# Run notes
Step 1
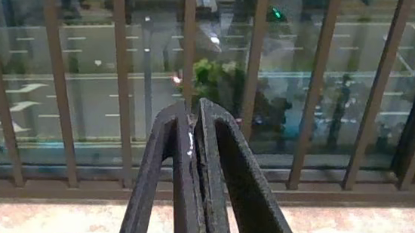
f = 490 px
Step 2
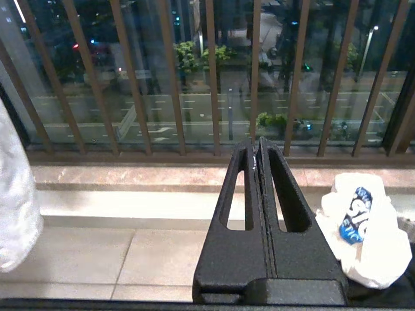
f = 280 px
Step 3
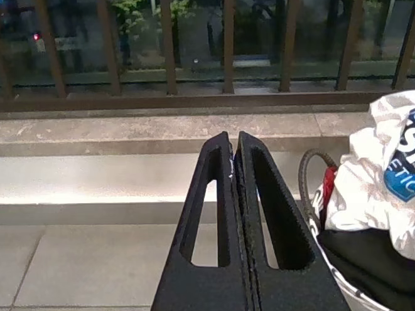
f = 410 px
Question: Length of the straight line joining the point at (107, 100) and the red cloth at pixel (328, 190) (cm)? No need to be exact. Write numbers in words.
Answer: Fifty-four centimetres.

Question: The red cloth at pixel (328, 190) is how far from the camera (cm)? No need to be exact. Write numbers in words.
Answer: Sixty-six centimetres.

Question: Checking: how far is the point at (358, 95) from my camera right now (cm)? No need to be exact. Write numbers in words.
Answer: Ninety-three centimetres.

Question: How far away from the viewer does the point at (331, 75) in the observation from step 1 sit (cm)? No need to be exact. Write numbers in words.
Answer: One hundred three centimetres.

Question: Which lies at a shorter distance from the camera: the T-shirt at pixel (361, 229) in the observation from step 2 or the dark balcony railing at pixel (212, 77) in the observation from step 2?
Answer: The T-shirt.

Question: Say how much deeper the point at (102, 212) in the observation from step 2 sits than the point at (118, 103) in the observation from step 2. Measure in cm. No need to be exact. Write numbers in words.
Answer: Twenty centimetres.

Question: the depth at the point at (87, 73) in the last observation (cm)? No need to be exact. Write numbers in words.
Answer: Ninety-four centimetres.

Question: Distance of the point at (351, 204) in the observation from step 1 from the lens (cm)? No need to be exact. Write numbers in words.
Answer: One hundred nineteen centimetres.

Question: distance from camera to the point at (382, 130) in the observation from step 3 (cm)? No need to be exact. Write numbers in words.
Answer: Sixty-four centimetres.

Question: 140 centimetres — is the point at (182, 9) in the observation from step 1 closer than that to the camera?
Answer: Yep.

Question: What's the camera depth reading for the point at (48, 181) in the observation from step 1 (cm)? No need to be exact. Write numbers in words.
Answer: One hundred twelve centimetres.

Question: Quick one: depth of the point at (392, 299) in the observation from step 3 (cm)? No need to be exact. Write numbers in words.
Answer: Fifty-four centimetres.

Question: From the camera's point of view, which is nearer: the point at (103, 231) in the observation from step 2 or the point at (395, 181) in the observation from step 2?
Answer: The point at (395, 181) in the observation from step 2.

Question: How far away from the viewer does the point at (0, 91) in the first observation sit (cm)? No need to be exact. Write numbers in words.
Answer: Ninety-six centimetres.

